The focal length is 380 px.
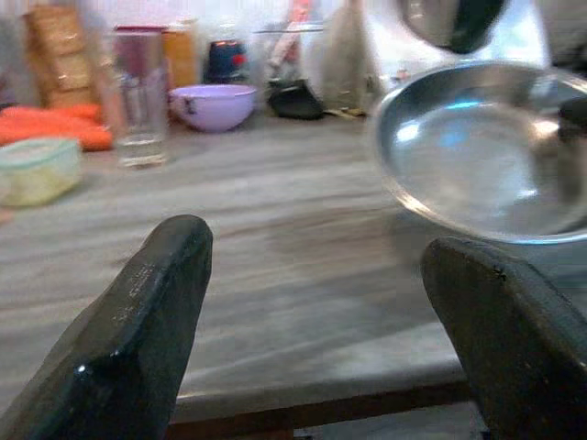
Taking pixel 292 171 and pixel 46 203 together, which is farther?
pixel 292 171

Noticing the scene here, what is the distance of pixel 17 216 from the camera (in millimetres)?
316

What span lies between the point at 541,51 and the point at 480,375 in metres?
0.67

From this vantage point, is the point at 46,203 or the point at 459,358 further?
the point at 46,203

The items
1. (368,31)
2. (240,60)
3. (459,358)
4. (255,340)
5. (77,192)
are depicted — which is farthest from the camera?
(240,60)

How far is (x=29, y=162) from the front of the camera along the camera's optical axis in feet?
1.05

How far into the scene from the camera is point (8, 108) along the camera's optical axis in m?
0.56

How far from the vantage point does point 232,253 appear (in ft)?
0.85

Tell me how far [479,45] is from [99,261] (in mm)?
594

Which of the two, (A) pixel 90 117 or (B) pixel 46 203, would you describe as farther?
(A) pixel 90 117

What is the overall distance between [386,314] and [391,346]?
0.90 inches

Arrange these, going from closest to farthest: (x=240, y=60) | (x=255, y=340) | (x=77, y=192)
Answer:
(x=255, y=340) < (x=77, y=192) < (x=240, y=60)

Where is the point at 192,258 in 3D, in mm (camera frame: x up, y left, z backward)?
(-9, 24, -84)

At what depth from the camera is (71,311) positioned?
20.6 centimetres

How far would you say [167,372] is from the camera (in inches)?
2.80

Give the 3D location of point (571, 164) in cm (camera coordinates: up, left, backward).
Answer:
(3.3, -17.3, -23.4)

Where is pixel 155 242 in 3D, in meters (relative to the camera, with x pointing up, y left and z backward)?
(-0.006, 0.032, -0.083)

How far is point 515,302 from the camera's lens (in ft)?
0.22

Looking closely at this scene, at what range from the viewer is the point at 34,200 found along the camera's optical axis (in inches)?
13.11

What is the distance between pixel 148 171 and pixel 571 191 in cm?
39.2

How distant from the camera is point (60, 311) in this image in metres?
0.21

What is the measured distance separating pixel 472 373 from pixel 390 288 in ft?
0.47

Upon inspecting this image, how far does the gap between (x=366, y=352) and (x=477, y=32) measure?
552 mm
